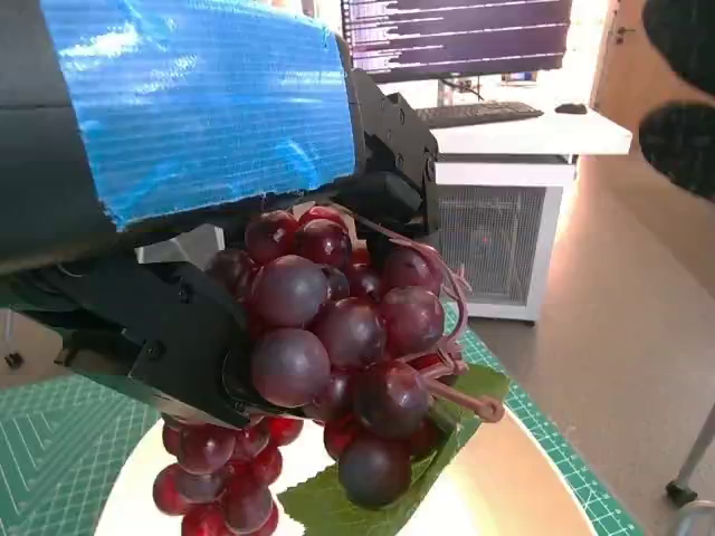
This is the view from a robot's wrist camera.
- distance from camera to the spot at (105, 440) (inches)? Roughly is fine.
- 13 in
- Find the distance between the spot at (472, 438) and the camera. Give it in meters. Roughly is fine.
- 0.29 m
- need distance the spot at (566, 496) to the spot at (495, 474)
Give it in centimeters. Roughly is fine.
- 5 cm
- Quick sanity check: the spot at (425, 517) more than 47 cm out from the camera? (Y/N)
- N
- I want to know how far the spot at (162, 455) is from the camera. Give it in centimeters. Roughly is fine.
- 25 cm
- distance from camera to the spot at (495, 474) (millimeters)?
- 271 mm
